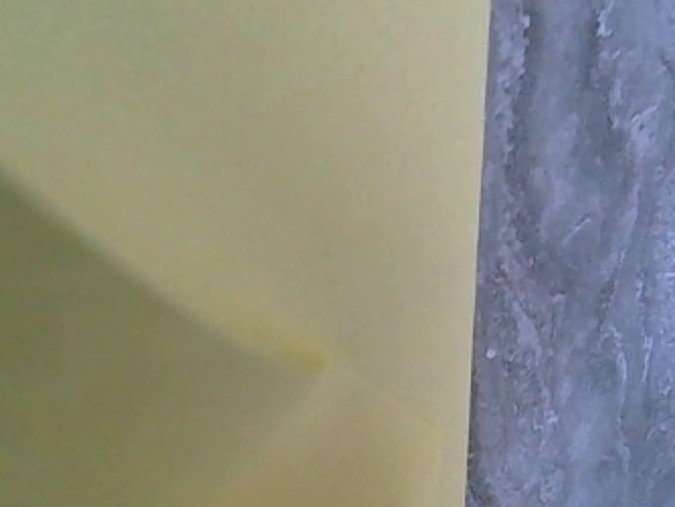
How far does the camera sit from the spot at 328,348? about 72 millimeters
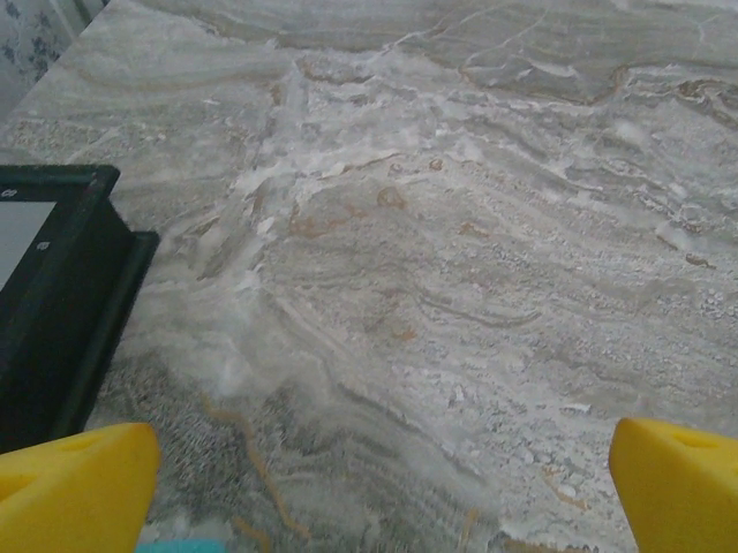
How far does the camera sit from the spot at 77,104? about 279 millimeters
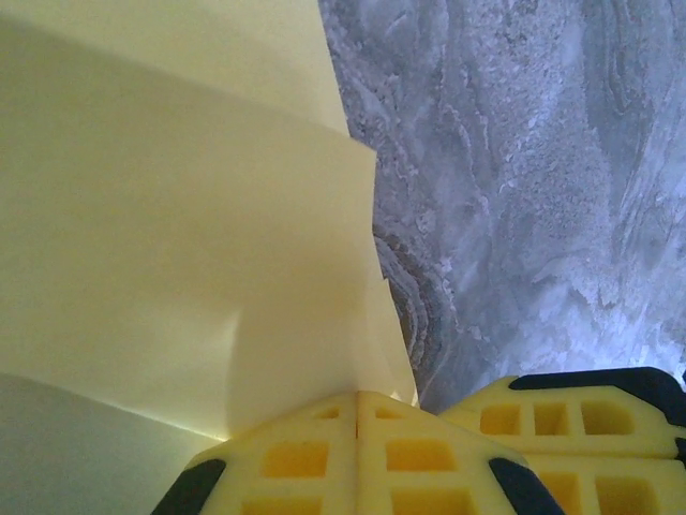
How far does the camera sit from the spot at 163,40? about 51 millimeters
